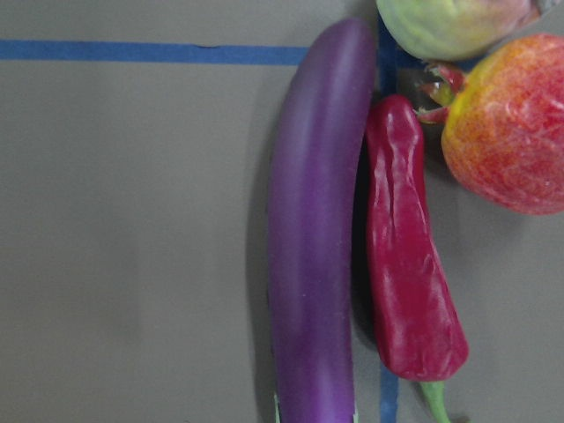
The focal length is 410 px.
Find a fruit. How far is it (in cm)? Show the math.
Pixel: (502, 140)
Edge pixels: (491, 54), (491, 200)
Size in pixels = 200 - 54 = 146 px
Actual size: about 6.5 cm
Distance = focal length * actual size / size in pixels = 410 * 6.5 / 146 = 18.3 cm
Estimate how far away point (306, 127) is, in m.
0.18
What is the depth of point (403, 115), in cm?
19.0
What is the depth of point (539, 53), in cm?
16.6
